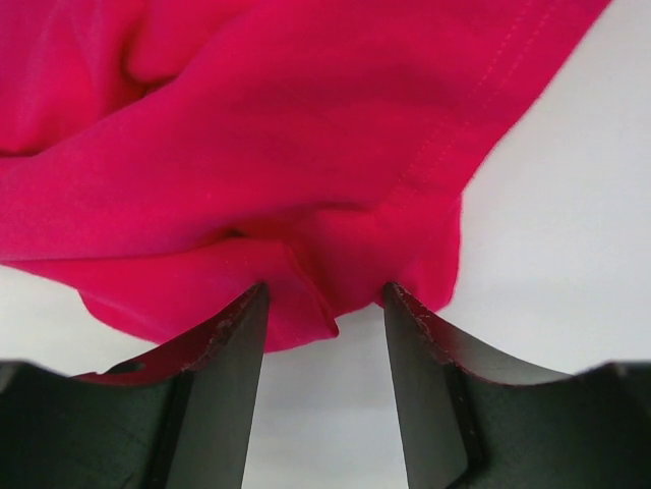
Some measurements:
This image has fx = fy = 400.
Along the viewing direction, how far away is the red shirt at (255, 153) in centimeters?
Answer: 11.4 cm.
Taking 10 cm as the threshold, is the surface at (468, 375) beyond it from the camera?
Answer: No.
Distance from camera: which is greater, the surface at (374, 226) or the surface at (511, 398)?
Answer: The surface at (374, 226).
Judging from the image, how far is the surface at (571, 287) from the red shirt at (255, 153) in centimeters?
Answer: 12.6 cm.
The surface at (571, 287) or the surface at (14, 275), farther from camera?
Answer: The surface at (14, 275).
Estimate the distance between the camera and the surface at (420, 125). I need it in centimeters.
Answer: 11.4 cm.
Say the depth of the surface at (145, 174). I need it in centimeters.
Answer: 11.7 cm.
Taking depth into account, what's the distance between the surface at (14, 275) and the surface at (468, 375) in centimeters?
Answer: 24.7 cm.
